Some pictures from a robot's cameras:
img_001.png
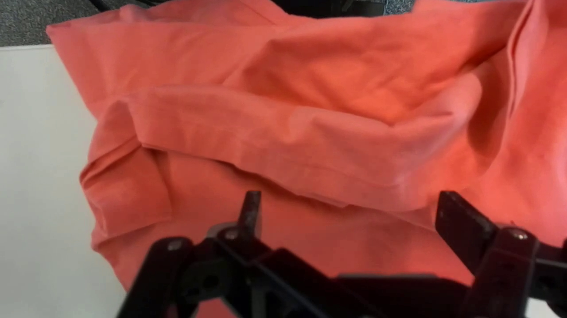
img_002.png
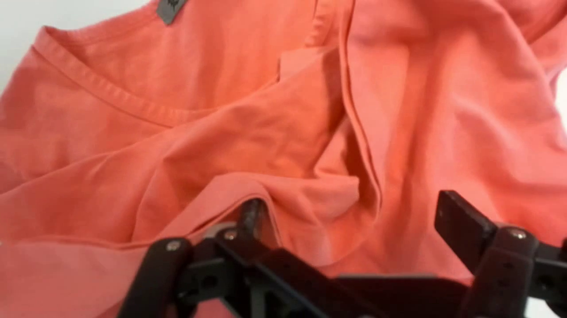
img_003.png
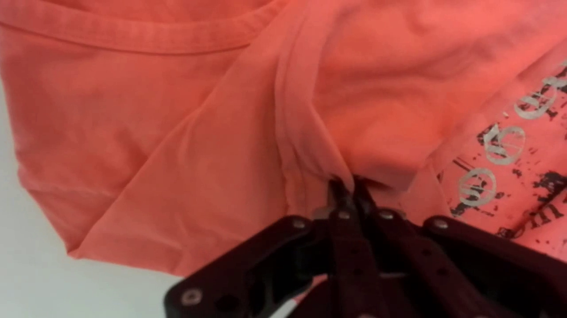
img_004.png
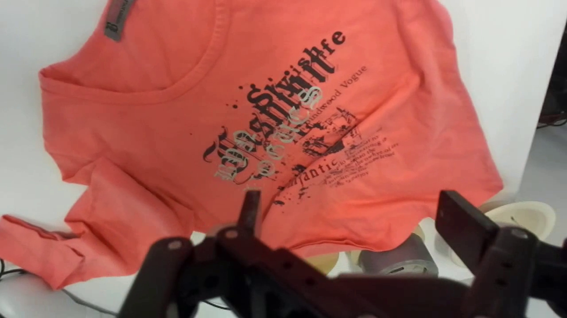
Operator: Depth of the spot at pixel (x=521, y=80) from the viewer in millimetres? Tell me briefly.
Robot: Estimated at 363mm.
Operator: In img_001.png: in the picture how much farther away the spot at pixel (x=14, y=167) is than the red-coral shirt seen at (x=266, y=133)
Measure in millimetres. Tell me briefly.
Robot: It's 85mm deeper.
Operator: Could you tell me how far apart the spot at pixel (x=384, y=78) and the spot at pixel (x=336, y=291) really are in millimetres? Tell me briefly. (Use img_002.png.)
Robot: I get 141mm.
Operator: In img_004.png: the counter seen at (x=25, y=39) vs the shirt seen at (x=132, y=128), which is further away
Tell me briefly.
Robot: The shirt, by depth.
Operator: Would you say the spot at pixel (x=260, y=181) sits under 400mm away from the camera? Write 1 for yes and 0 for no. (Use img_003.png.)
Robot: 1
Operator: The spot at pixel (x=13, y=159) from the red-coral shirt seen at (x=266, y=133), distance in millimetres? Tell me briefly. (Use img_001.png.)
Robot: It comes to 203mm.
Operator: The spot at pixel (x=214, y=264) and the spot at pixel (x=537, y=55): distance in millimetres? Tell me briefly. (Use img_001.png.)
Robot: My estimate is 181mm.
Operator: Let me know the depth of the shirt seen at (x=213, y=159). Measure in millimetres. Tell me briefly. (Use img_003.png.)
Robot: The shirt seen at (x=213, y=159) sits about 162mm away.
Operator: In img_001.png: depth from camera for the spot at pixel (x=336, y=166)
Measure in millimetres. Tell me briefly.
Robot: That's 143mm.
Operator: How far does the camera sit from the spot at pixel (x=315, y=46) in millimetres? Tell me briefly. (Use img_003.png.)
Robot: 136mm from the camera.
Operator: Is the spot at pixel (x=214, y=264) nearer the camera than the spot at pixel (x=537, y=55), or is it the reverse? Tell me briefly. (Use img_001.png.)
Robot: The spot at pixel (x=214, y=264), by the look of it.
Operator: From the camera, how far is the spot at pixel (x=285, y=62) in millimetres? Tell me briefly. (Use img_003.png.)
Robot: About 139mm.
